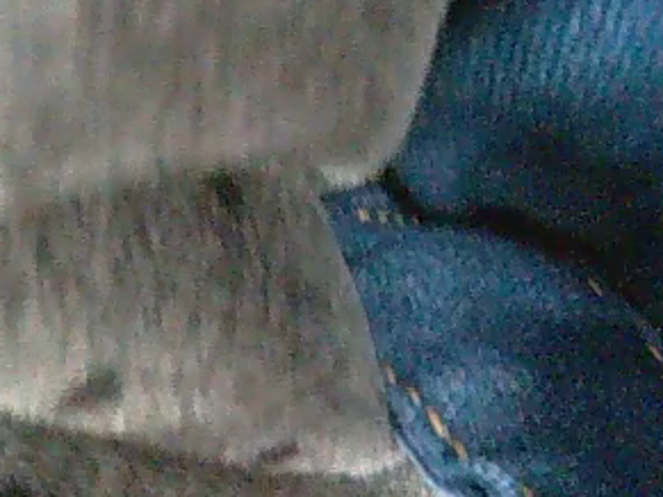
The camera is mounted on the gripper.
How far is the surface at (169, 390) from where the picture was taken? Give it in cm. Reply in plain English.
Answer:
Looking through the camera, the surface at (169, 390) is about 7.5 cm away.
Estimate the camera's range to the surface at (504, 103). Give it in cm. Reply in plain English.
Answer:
Seen from the camera, the surface at (504, 103) lies at a depth of 8.4 cm.
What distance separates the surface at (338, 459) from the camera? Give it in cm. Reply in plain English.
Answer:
The surface at (338, 459) has a depth from the camera of 8.7 cm.
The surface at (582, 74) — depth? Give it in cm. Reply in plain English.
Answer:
Measured from the camera, the surface at (582, 74) is 8.1 cm away.
